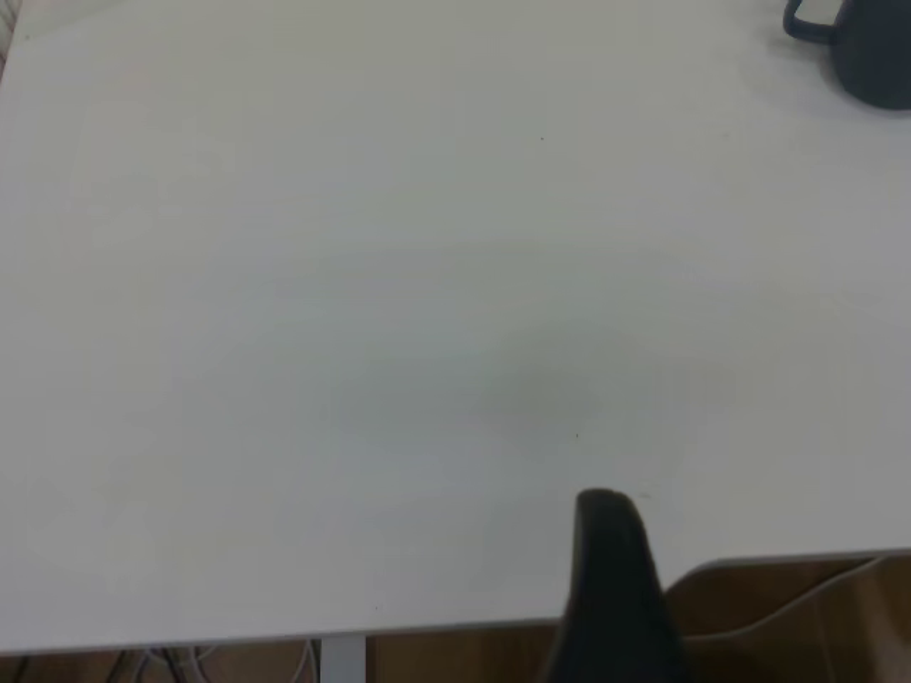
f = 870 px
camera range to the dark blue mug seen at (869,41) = 537 millimeters
